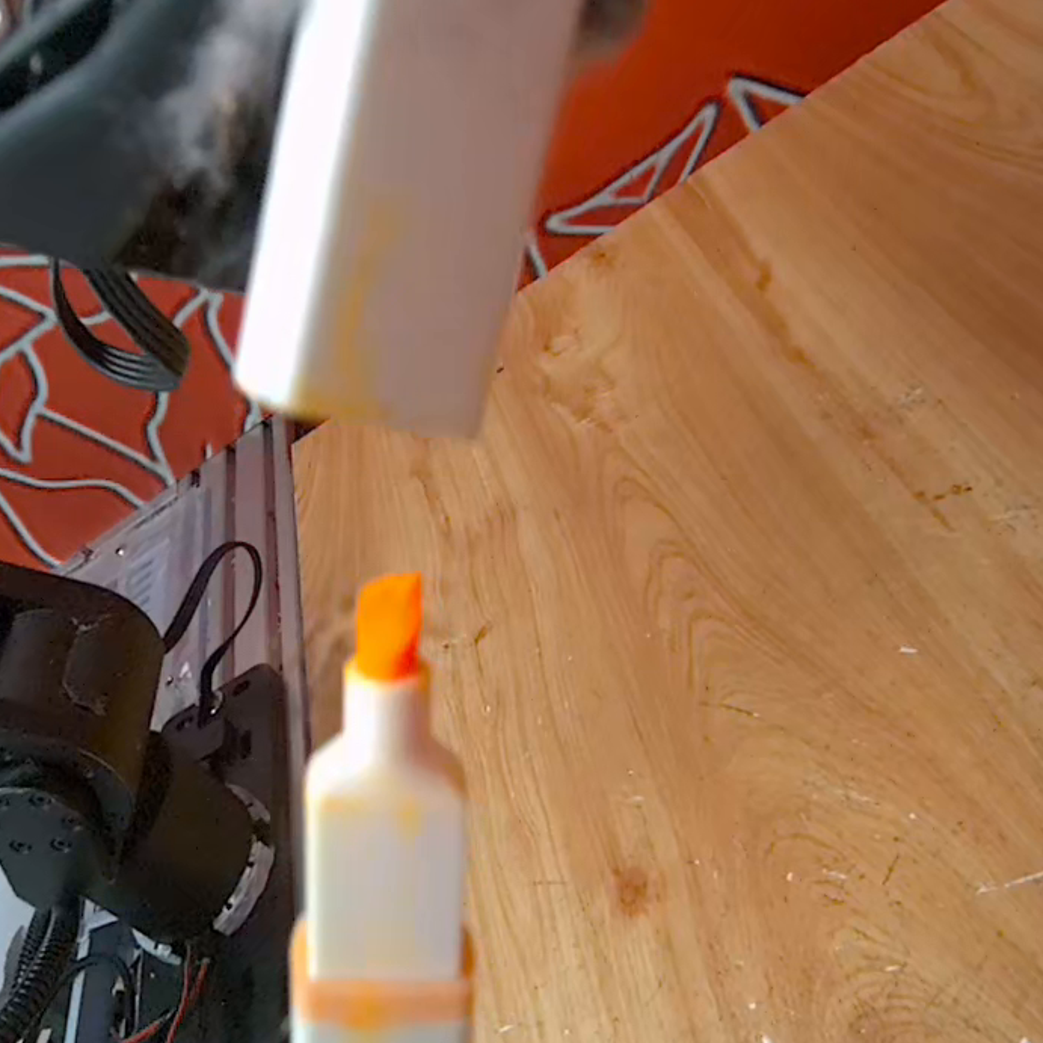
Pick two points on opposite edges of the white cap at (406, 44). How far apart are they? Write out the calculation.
Physical size ~ 1.5 cm
Edges: (301, 21), (570, 81)
Size in the image = sqrt((570 - 301)**2 + (81 - 21)**2) = 276 px
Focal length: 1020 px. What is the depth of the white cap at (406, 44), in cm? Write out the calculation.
Distance from the camera = focal length * physical size / size in the image = 1020 * 1.5 / 276 = 5.5 cm
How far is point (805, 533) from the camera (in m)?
0.362
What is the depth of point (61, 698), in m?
0.331
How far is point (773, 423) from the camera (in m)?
0.401
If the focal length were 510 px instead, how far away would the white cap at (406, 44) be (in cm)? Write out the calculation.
Distance from the camera = focal length * physical size / size in the image = 510 * 1.5 / 276 = 2.8 cm
